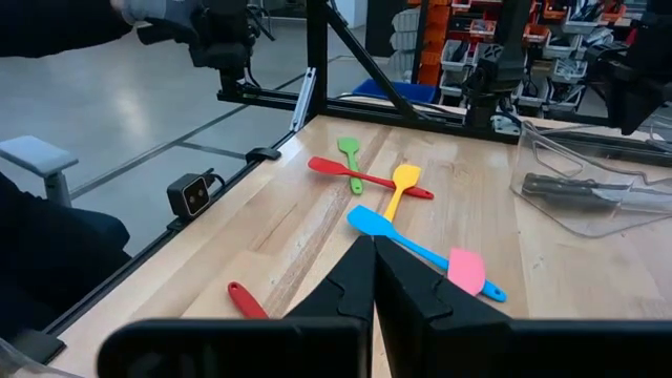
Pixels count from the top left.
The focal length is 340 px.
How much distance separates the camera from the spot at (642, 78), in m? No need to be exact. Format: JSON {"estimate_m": 0.42}
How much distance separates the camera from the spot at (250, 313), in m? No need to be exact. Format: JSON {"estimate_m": 0.33}
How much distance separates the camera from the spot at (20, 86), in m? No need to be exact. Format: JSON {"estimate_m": 3.40}
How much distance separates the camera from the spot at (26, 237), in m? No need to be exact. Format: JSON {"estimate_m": 0.64}
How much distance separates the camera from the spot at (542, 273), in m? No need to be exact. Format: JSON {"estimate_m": 0.39}
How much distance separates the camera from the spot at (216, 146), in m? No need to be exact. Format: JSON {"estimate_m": 2.43}
